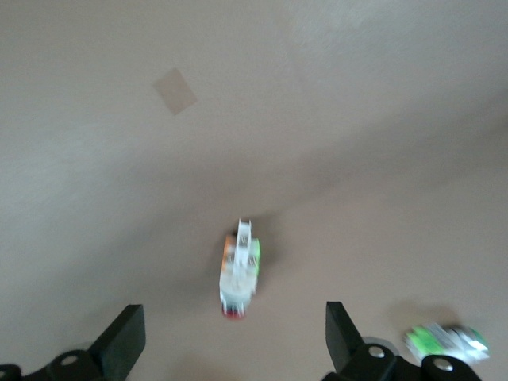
How far from the camera would you say the button located at (x=237, y=275) is? In cm, please. Answer in a sentence. It's roughly 25.6 centimeters from the lens.
Longest side of the button located at (x=237, y=275) — how long? In cm, please. Answer in a sentence. I'd guess 8.7 centimeters.
Give me the width of the button located at (x=237, y=275), please. In cm, please. Tell me briefly. About 3.2 centimeters, judging by the image.
